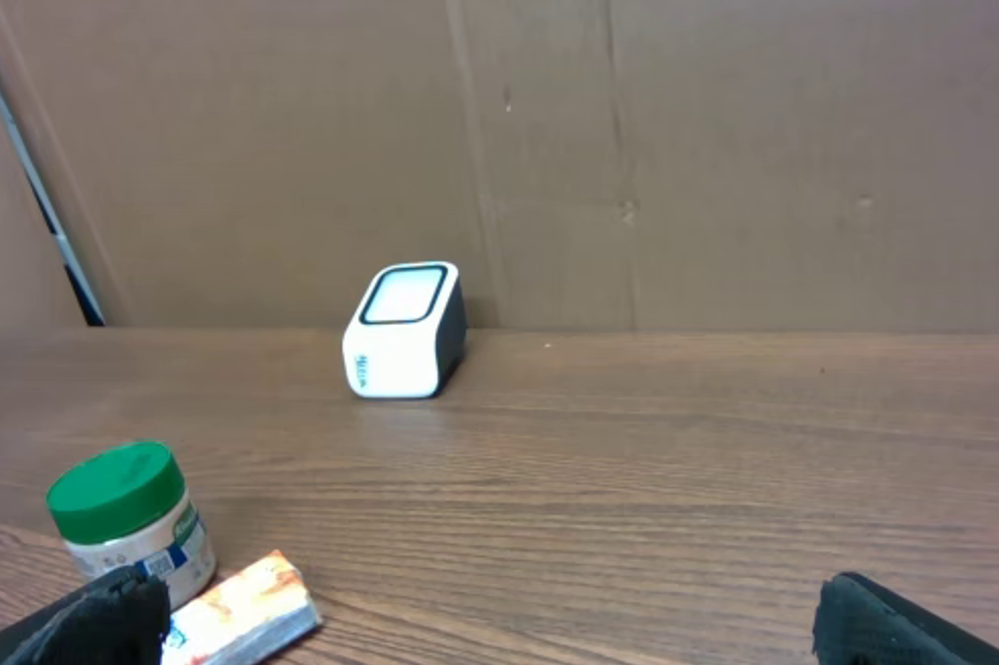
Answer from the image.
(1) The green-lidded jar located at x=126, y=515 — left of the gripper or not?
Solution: yes
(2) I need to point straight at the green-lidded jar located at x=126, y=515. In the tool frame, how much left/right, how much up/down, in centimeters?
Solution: Move 20.0 cm left and 14.4 cm down.
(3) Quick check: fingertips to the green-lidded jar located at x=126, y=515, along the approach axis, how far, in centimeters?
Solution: Estimated 20.5 cm.
